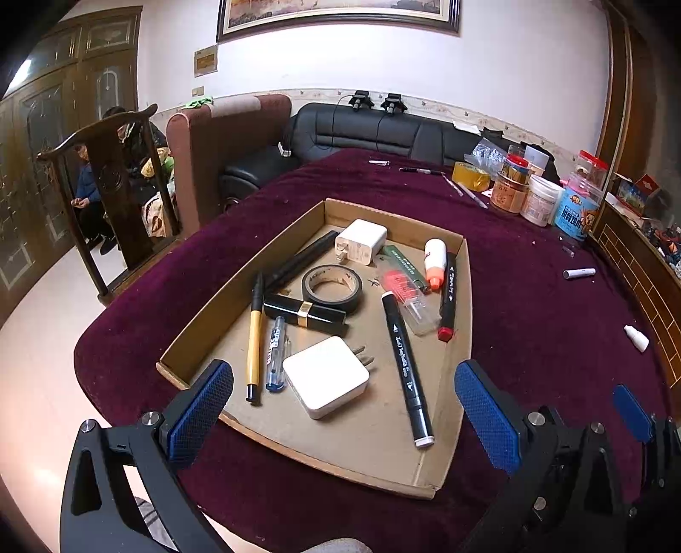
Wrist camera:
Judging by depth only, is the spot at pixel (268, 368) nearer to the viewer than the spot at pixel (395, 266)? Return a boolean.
true
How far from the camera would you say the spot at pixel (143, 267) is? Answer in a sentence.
Looking through the camera, the spot at pixel (143, 267) is about 65.9 centimetres away.
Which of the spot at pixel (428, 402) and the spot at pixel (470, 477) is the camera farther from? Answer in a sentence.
Ranking the spot at pixel (428, 402) and the spot at pixel (470, 477) by depth, the farther comes out as the spot at pixel (428, 402).
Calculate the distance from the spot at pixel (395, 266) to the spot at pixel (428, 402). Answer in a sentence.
The distance separating the spot at pixel (395, 266) and the spot at pixel (428, 402) is roughly 16.5 centimetres.
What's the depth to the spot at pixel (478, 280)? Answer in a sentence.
Along the camera's viewing axis, the spot at pixel (478, 280) is 30.6 centimetres out.
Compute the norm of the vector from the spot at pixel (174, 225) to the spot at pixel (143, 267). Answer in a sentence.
Taking depth into account, the spot at pixel (174, 225) and the spot at pixel (143, 267) are 21.8 centimetres apart.
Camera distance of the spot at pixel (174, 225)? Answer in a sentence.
The distance between the lens and the spot at pixel (174, 225) is 80.0 centimetres.
